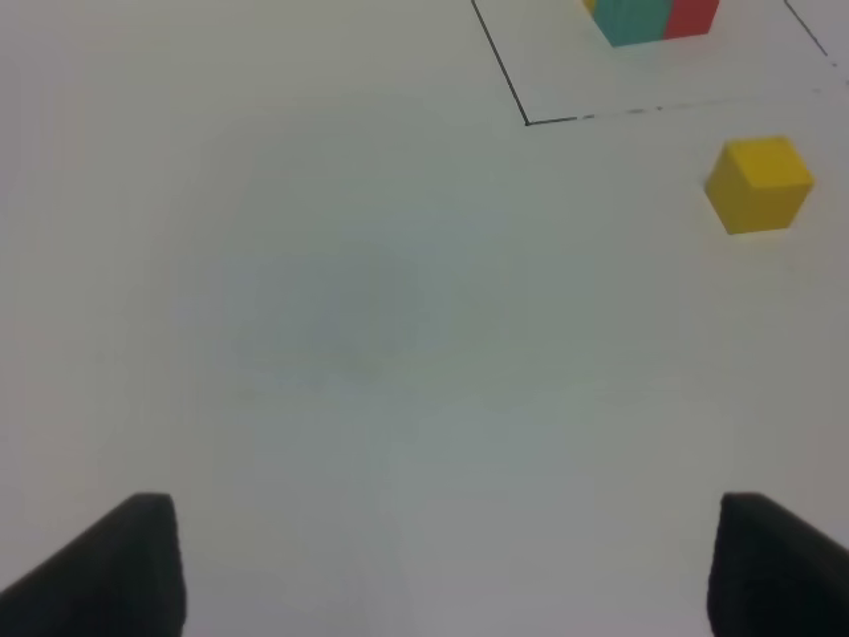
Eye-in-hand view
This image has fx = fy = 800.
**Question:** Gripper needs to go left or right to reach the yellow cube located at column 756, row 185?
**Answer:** right

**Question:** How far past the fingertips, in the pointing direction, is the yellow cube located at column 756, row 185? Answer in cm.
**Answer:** 34.9 centimeters

